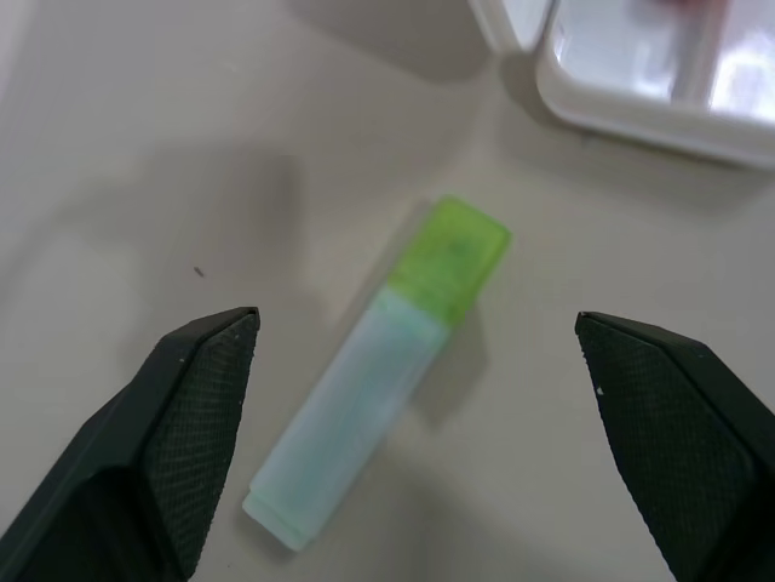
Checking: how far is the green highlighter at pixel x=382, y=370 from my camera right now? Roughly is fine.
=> Depth: 14 cm.
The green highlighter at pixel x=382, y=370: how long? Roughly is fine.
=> I make the green highlighter at pixel x=382, y=370 about 11 cm.
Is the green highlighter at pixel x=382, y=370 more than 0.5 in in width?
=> Yes
